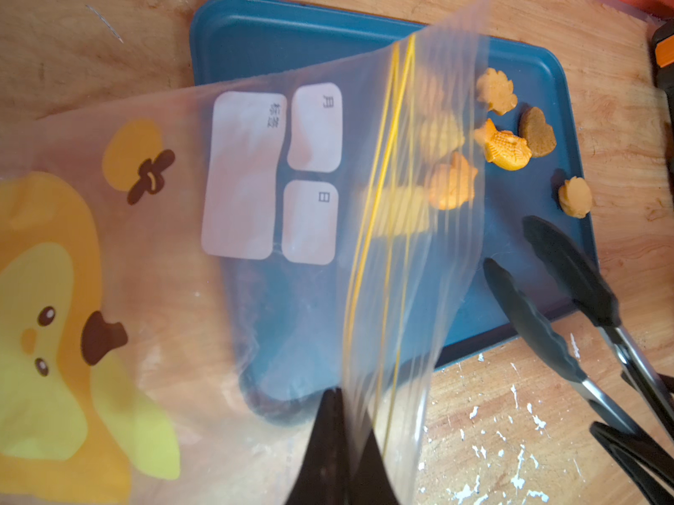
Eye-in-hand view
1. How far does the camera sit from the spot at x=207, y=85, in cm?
It's about 18.3 cm away.
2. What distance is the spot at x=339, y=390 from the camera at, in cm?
The depth is 9.5 cm.
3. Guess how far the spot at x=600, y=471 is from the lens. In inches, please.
Its depth is about 12.0 in.
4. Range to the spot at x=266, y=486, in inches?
The spot at x=266, y=486 sits about 7.4 in away.
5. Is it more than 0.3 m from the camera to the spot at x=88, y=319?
no
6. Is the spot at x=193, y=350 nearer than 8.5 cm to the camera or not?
no
